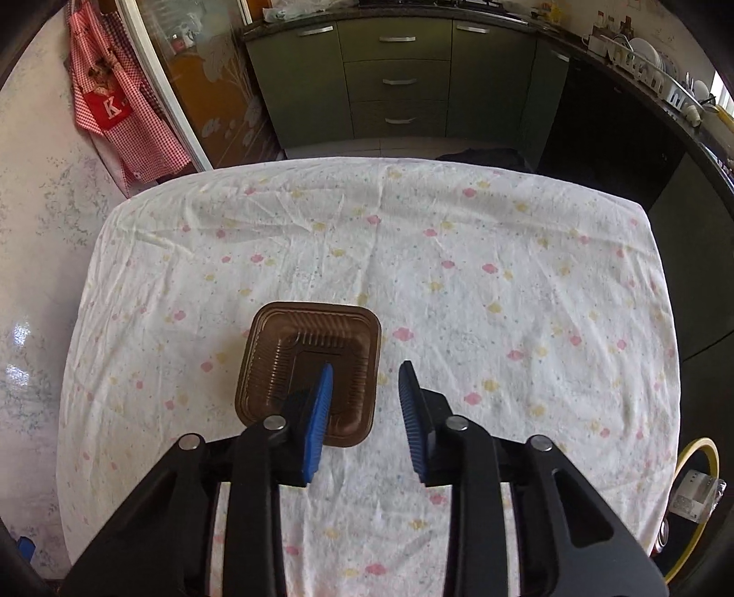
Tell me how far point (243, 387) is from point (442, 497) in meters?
0.12

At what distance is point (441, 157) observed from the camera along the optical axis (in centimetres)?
128.2

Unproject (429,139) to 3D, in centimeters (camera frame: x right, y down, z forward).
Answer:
(33.5, -82.6, 125.4)

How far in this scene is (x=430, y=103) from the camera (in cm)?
105.5

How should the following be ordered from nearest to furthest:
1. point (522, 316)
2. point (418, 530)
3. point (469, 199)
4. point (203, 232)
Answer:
point (418, 530), point (522, 316), point (469, 199), point (203, 232)

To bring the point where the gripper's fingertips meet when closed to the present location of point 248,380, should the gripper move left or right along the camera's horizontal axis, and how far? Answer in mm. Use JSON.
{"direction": "left", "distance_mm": 61}

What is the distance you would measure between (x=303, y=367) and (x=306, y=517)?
0.09m

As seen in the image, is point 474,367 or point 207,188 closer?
point 474,367

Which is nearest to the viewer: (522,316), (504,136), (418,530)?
(418,530)

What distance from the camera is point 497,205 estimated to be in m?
0.18

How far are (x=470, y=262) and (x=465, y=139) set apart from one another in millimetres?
1408

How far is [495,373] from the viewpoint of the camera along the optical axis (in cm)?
14.5

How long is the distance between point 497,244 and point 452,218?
0.120 feet

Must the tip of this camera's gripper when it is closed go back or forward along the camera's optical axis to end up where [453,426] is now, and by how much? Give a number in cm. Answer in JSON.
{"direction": "back", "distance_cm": 5.5}

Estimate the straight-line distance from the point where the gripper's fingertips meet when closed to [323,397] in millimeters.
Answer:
34

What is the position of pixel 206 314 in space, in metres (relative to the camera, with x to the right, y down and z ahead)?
(-0.114, 0.010, 0.182)

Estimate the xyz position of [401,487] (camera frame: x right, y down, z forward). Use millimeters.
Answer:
(20, 98, 124)

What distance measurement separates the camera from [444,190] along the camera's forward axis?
0.19 m

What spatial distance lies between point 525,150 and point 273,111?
126.6 cm

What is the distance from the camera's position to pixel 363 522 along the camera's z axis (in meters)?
0.12

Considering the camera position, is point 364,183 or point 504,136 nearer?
point 364,183

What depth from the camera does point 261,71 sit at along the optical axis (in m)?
0.89

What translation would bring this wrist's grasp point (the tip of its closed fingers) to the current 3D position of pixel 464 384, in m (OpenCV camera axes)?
(0.054, 0.010, 0.016)

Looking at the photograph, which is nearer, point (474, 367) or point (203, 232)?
point (474, 367)

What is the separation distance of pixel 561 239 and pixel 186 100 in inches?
38.34

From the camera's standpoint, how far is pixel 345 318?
14.4 centimetres

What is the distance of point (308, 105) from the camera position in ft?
3.56
